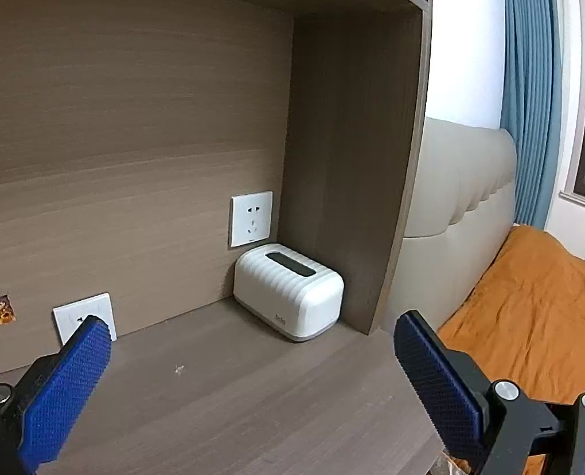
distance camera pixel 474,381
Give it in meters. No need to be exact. 0.08 m
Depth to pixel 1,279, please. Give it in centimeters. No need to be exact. 31 cm
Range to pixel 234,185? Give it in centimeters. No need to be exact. 54 cm
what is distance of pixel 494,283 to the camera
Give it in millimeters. 1280 mm
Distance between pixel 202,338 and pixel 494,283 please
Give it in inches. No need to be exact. 49 in
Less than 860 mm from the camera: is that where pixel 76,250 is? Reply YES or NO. YES
